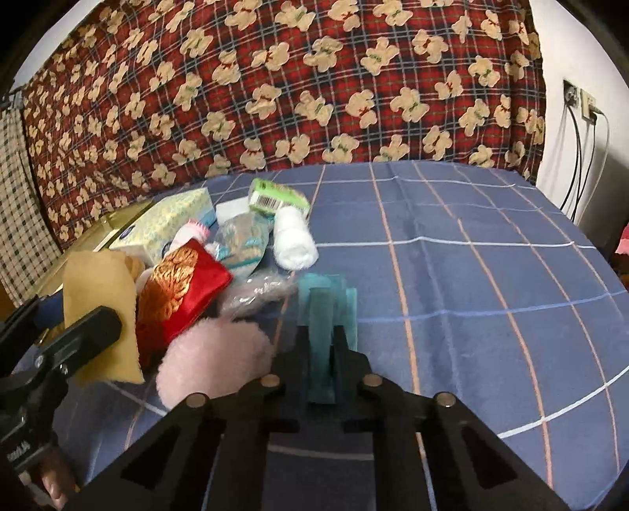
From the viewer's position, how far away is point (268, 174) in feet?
1.481

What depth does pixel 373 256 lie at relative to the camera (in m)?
0.217

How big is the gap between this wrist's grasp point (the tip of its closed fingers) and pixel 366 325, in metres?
0.046

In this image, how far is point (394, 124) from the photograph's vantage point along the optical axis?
394 mm

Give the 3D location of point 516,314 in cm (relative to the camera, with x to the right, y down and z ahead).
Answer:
(15.7, 3.4, 14.1)

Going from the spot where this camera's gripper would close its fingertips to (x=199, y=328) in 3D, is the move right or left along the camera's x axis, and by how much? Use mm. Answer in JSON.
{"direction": "left", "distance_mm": 74}

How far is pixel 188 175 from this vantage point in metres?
0.488

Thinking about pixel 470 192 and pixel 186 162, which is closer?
pixel 470 192

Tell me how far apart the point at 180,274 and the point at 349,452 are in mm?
143

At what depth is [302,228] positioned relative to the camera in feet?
0.737

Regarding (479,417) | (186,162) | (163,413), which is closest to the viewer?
(479,417)

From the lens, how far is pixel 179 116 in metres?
0.378

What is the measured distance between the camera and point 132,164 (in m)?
0.449

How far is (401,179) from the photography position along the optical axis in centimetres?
36.1

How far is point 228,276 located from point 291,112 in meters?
0.407

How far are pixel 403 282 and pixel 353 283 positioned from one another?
0.041 m

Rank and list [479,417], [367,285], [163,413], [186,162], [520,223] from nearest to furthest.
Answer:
[479,417] → [163,413] → [367,285] → [520,223] → [186,162]

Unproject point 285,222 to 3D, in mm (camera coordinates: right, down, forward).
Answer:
(-32, -48, 233)

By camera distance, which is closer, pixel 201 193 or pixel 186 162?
pixel 201 193

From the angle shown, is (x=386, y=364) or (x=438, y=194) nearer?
(x=386, y=364)

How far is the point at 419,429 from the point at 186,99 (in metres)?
0.586

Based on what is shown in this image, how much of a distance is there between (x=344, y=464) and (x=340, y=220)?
0.241 metres

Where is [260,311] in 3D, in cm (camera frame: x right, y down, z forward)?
(-4.4, 3.1, 18.2)

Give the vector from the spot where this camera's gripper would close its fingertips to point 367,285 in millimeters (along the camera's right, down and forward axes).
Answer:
(39, -25, 62)

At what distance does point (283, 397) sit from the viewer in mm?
71

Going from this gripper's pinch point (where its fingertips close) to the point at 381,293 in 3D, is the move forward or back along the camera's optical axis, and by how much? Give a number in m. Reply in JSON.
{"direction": "forward", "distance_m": 0.053}
